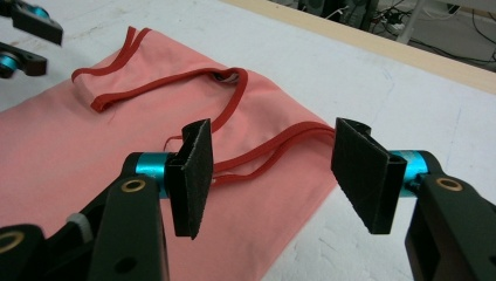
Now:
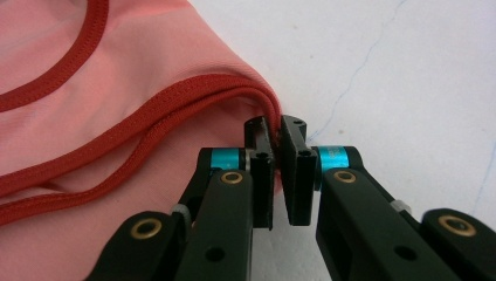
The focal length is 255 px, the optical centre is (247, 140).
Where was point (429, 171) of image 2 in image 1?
hidden
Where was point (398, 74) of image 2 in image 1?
[392, 125]
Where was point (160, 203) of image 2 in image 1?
[284, 181]
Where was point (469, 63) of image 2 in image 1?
[428, 120]
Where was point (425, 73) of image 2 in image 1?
[406, 124]
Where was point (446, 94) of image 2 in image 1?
[418, 134]
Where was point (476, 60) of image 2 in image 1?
[431, 119]
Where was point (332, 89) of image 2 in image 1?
hidden
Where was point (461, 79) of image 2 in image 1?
[425, 127]
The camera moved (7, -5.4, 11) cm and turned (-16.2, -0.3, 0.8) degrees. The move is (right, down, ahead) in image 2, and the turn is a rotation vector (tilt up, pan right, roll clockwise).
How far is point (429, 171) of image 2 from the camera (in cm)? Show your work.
Match in image 1: hidden, so can't triangulate
Estimated depth ~ 11.4 cm
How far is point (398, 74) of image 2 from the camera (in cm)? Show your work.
Match in image 1: (392, 125)
Lens distortion: small
With the camera's turn undone = (392, 125) rotated by (16.2, 0.3, -0.8) degrees = (402, 47)
Parallax in y = 47 - 74 = -27 px
Pixels from centre = 47 - 140 = -93 px
Depth = (focal length * move down - pixels from centre * move ahead) / parallax = (255 * (-5.4) - (-93) * 11) / (-27) = (-1377 - (-1023)) / (-27) = -354 / (-27) = 13.1 cm
